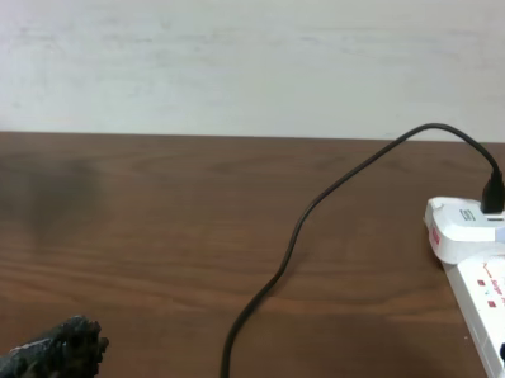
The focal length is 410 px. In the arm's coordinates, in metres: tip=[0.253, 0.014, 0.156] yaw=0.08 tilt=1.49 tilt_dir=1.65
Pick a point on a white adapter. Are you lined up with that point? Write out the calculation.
White adapter: pixel (476, 239)
Spot straight below the gripper: below the image
Offset right in the image ≈ 0.144 m
Offset up in the image ≈ 0.204 m
Image right, in the arm's axes = (cos(yaw), sin(yaw)) = (cos(0.08), sin(0.08)) = (0.997, 0.080)
Image up, in the arm's axes = (-sin(yaw), cos(yaw)) = (-0.080, 0.997)
Move = offset right * image right + offset up * image up = 0.144 * (0.997, 0.080) + 0.204 * (-0.080, 0.997) = (0.127, 0.215) m
New position = tip + move = (0.253, 0.014) + (0.127, 0.215) = (0.380, 0.229) m
Length of the move = sqrt(0.127^2 + 0.215^2) = 0.250 m
Lined up (within 0.02 m)? 0.250 >= 0.02, so no
